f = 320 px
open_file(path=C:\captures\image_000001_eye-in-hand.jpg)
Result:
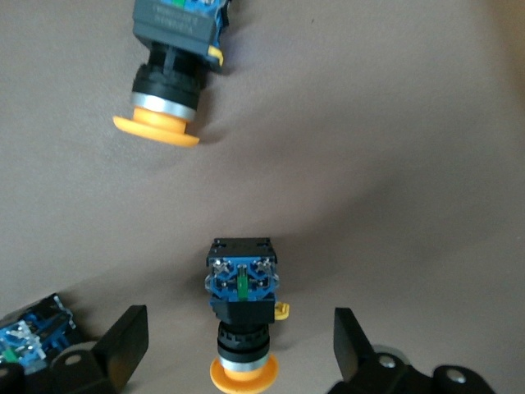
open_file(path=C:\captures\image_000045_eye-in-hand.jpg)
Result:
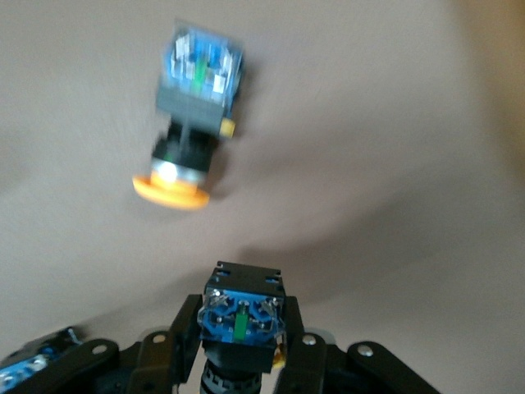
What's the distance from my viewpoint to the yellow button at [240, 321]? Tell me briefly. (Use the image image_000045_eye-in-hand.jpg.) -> Maybe 13 centimetres.
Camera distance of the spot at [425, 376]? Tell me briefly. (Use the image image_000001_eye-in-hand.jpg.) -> Around 10 centimetres.
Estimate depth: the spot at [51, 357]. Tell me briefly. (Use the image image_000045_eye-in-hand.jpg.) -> 18 centimetres from the camera.
